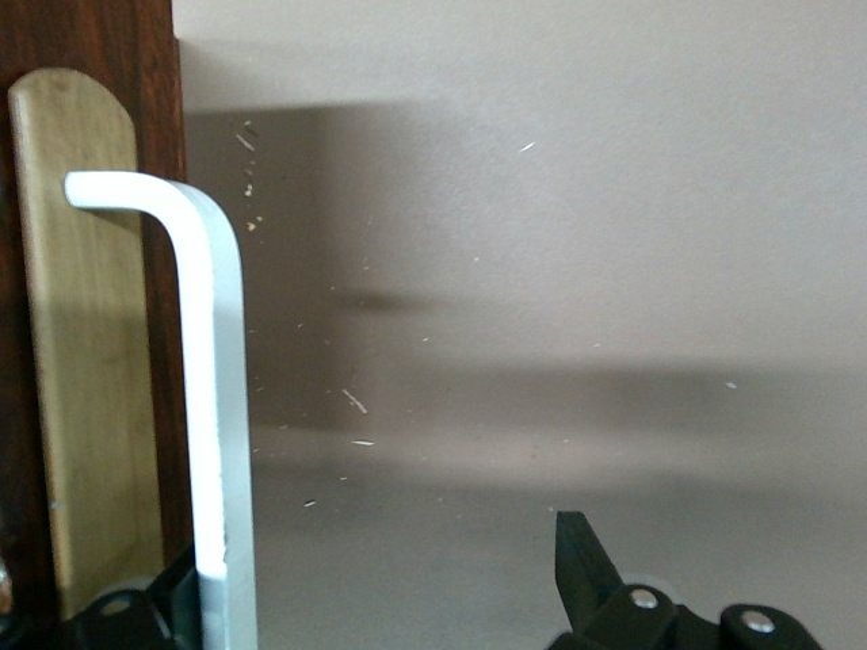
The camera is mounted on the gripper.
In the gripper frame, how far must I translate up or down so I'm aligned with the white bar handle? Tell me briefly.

Estimate: 0.089 meters up.

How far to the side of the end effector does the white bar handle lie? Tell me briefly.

Approximately 0.038 meters left.

